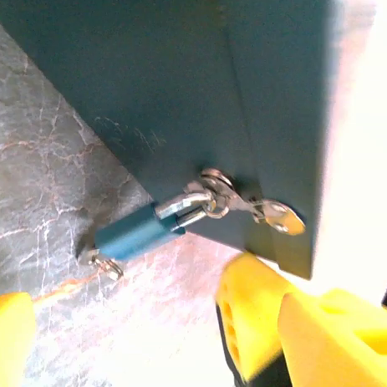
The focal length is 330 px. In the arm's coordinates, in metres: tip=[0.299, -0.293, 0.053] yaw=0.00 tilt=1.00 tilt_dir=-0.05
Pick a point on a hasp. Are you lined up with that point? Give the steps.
Hasp: at (219, 186)
Where the gripper would land if lowered vertically: (53, 257)
Offset right in the picture ≈ 0.027 m
Offset up in the picture ≈ 0.029 m
Picture right, in the arm's axes = (cos(yaw), sin(yaw)) = (cos(0.00), sin(0.00)) = (1.000, 0.000)
Picture up, in the arm's axes = (-sin(yaw), cos(yaw)) = (0.000, 1.000)
Move = offset right · picture right + offset up · picture up = 0.027 · (1.000, 0.000) + 0.029 · (0.000, 1.000) = (0.027, 0.029) m
New position = tip + move = (0.299, -0.293) + (0.027, 0.029) = (0.326, -0.264) m
Distance to move = √(0.027² + 0.029²) = 0.040 m
Lined up (within 0.02 m)? 0.040 ≥ 0.02, so no
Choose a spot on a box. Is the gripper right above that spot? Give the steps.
Box: at (164, 78)
Where the gripper would land if lowered vertically: (53, 257)
Offset right in the picture ≈ 0.006 m
Offset up in the picture ≈ 0.063 m
Picture right, in the arm's axes = (cos(yaw), sin(yaw)) = (cos(0.00), sin(0.00)) = (1.000, 0.000)
Picture up, in the arm's axes = (-sin(yaw), cos(yaw)) = (0.000, 1.000)
Move = offset right · picture right + offset up · picture up = 0.006 · (1.000, 0.000) + 0.063 · (0.000, 1.000) = (0.006, 0.063) m
New position = tip + move = (0.299, -0.293) + (0.006, 0.063) = (0.305, -0.230) m
Distance to move = √(0.006² + 0.063²) = 0.063 m
Lined up (within 0.02 m)? 0.063 ≥ 0.02, so no
